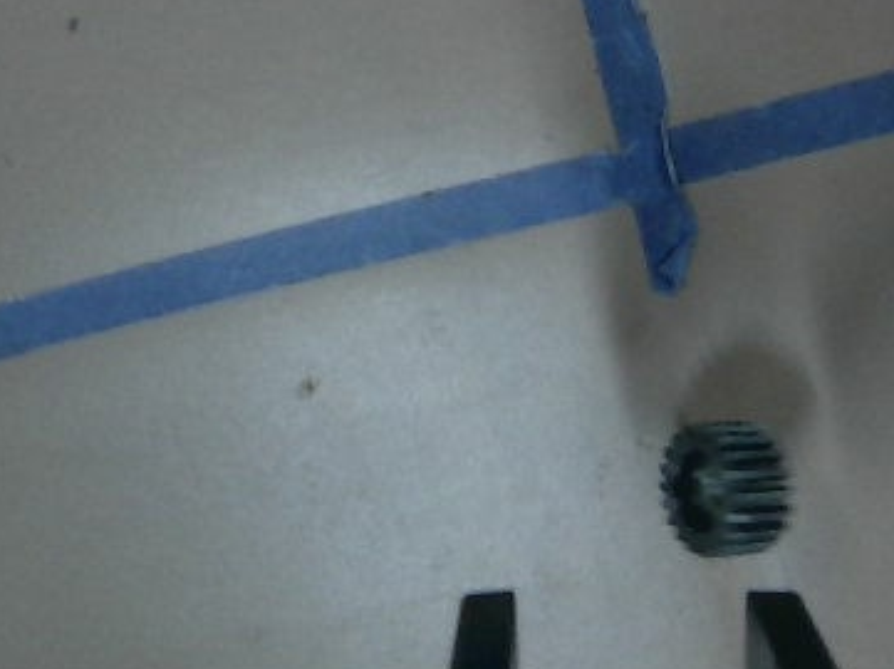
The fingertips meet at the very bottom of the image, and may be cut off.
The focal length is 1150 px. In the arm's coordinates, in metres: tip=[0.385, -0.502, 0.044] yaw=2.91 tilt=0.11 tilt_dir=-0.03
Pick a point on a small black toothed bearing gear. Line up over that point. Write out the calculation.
Small black toothed bearing gear: at (724, 481)
Where the gripper would land: (641, 525)
Gap right in the image ≈ 0.014 m
Gap up in the image ≈ 0.013 m
Image right, in the arm's axes = (cos(yaw), sin(yaw)) = (cos(2.91), sin(2.91)) = (-0.973, 0.230)
Image up, in the arm's axes = (-sin(yaw), cos(yaw)) = (-0.230, -0.973)
Move = gap right × image right + gap up × image up = 0.014 × (-0.973, 0.230) + 0.013 × (-0.230, -0.973) = (-0.017, -0.009) m
New position = tip + move = (0.385, -0.502) + (-0.017, -0.009) = (0.368, -0.511) m
Length of the move = √((-0.017)² + (-0.009)²) = 0.019 m
Lined up to begin with (within 0.02 m)? 0.019 < 0.02, so yes
